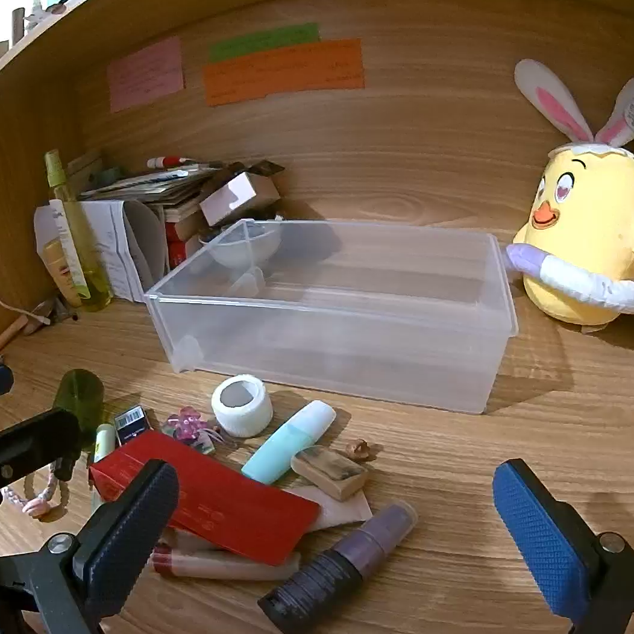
> Suppose this photo were printed on window glass so it reads correctly from indoors. Seen from outdoors, is the white tape roll @ 239,404 to the right or left of the yellow plush chick @ 594,208?
right
> Scanning the photo from the right edge inward, does the yellow plush chick @ 594,208 show up later than the white tape roll @ 239,404?
no
